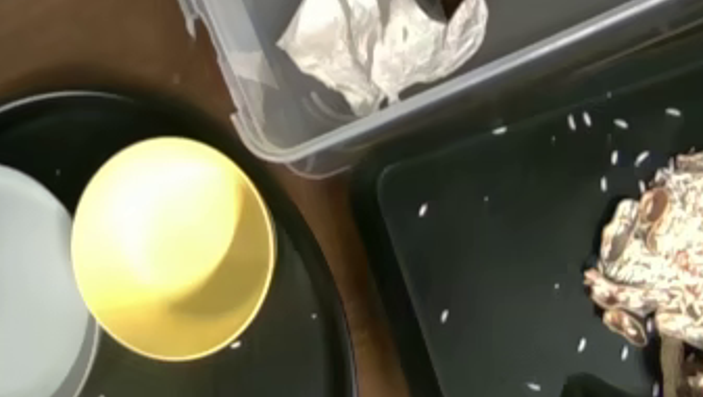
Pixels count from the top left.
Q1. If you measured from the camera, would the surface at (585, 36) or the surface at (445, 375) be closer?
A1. the surface at (585, 36)

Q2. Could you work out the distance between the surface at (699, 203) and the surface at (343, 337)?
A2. ~186 mm

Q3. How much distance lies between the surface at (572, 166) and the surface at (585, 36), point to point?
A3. ~108 mm

